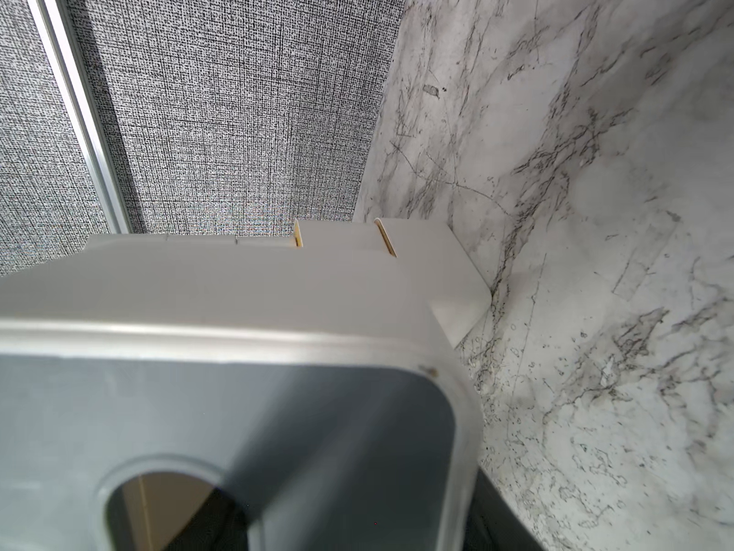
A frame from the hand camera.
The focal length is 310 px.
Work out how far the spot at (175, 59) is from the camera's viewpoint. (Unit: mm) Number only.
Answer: 461
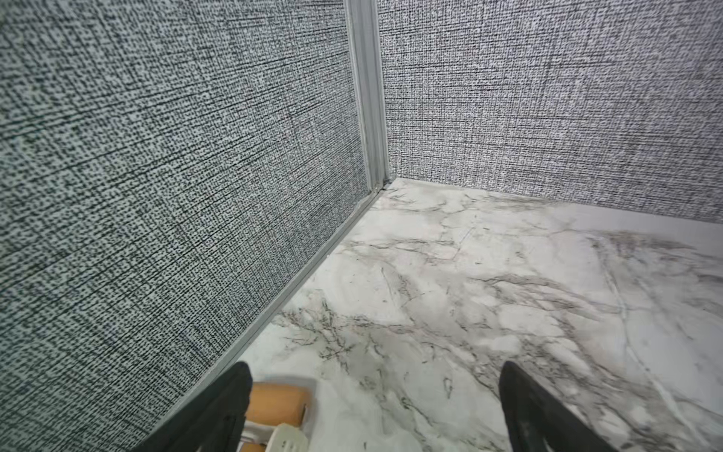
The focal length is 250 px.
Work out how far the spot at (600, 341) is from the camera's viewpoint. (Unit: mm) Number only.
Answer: 241
